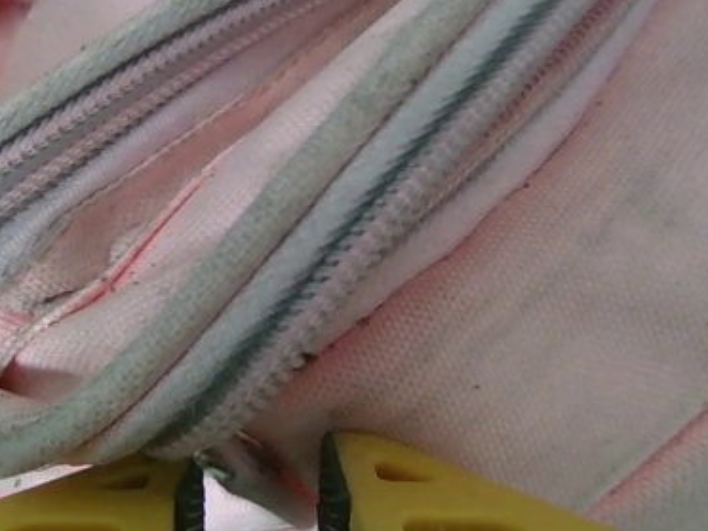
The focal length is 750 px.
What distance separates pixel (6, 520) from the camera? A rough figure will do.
Close to 7 cm.
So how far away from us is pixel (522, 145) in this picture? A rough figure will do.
The camera is 9 cm from pixel (522, 145).
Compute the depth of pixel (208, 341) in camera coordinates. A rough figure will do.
Around 8 cm.
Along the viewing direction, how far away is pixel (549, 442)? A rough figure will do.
9 cm or so.
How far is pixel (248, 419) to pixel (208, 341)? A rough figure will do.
About 1 cm.
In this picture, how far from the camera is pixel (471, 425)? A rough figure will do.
It's about 9 cm away.
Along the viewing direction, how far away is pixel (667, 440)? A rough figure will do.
Pixel (667, 440) sits about 10 cm away.
